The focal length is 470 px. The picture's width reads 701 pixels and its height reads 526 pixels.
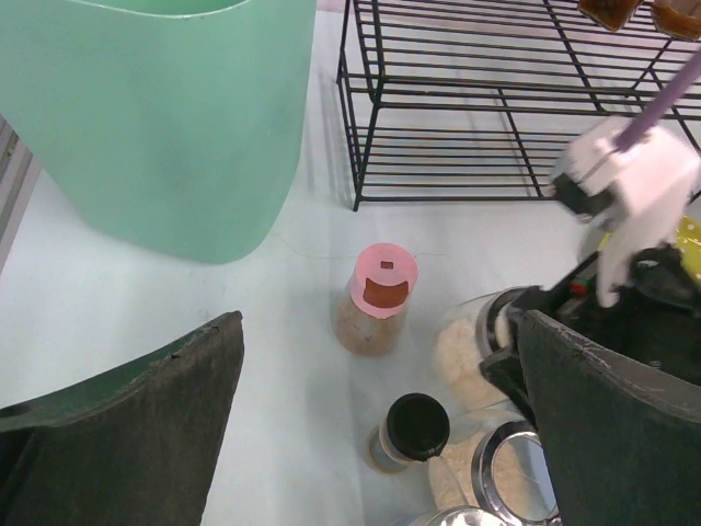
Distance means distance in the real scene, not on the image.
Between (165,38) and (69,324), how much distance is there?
278 mm

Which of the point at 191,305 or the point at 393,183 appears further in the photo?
the point at 393,183

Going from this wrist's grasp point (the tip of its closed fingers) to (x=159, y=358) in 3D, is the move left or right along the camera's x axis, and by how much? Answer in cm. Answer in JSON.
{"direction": "left", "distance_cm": 5.2}

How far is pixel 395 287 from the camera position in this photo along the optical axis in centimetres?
33.6

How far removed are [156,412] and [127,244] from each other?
0.39 metres

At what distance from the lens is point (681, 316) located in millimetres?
198

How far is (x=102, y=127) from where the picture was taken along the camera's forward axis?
0.963ft

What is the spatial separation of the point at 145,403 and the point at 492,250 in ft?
1.45

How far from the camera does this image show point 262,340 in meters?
0.42

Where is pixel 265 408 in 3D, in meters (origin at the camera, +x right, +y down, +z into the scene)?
(-0.068, 0.118, 0.388)

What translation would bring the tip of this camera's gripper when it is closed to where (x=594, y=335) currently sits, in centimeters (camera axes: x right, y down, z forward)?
(10.4, 1.5, 6.3)

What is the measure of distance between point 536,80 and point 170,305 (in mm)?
552

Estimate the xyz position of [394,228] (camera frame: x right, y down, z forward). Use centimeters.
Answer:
(4.7, -3.6, 48.9)

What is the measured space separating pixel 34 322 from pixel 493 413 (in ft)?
1.23

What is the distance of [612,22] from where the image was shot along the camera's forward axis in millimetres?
469

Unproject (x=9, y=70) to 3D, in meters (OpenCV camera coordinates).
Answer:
(-0.188, -0.106, 0.273)

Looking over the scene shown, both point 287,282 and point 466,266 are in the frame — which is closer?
point 287,282

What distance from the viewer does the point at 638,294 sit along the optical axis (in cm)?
21.0

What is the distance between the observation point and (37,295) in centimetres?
41.4

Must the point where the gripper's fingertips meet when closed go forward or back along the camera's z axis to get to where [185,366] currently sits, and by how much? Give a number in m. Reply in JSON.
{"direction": "back", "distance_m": 0.039}

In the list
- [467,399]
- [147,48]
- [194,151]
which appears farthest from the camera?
[467,399]

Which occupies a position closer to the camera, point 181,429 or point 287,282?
point 181,429

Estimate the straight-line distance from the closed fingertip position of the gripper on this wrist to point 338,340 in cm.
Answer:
27.5

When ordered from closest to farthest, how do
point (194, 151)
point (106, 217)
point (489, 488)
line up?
point (489, 488) < point (194, 151) < point (106, 217)

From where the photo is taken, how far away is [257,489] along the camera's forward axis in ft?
1.18

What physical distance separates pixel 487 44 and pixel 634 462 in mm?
649

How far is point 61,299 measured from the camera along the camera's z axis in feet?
1.36
